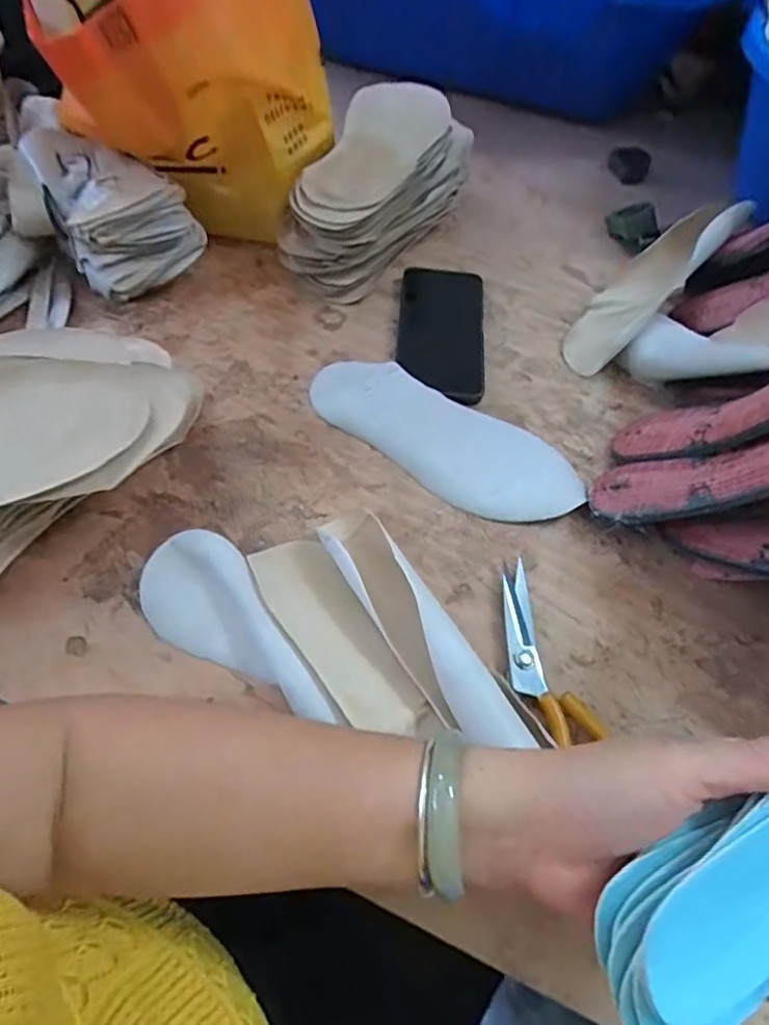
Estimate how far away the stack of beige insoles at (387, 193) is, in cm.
57.1
